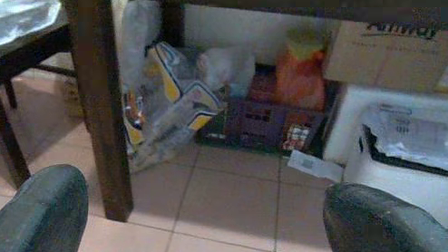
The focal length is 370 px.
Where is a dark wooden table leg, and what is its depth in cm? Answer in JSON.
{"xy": [95, 84], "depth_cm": 74.0}
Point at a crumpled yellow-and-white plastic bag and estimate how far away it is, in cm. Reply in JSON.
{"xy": [162, 98], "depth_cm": 105.4}
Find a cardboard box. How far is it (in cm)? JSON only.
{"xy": [398, 49], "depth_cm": 96.7}
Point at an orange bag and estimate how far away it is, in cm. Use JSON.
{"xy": [303, 77], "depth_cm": 110.1}
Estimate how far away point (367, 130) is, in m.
0.996
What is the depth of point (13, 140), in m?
0.992
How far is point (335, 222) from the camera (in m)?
0.098
